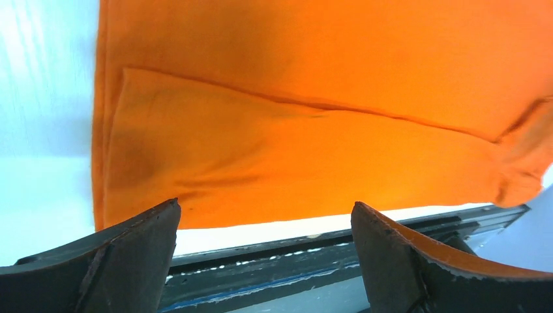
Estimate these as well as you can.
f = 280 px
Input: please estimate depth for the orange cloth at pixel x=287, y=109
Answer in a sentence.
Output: The orange cloth at pixel x=287, y=109 is at a depth of 6.7 inches.
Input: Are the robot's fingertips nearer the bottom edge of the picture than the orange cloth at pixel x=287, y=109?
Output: Yes.
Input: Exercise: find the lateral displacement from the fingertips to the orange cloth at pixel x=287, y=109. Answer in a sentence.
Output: The left/right gap between the gripper fingers and the orange cloth at pixel x=287, y=109 measures 0.5 inches to the right.
